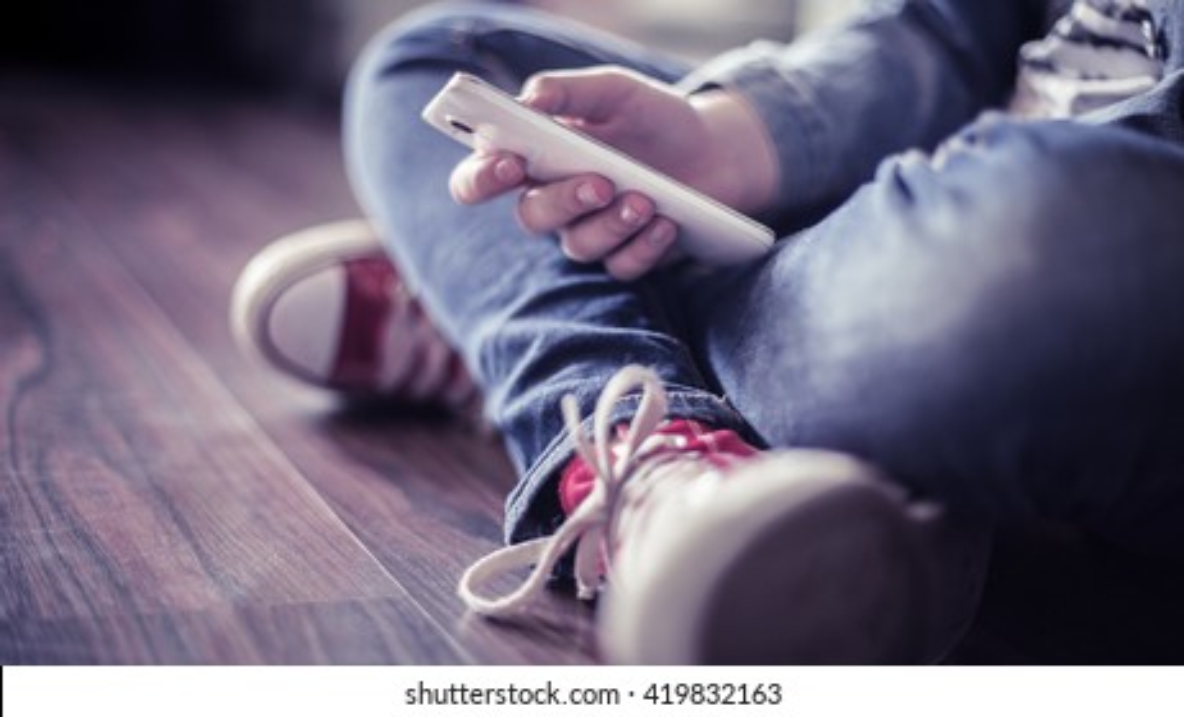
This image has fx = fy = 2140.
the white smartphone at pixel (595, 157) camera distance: 0.790 metres.
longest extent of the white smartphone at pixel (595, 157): 0.135 metres.
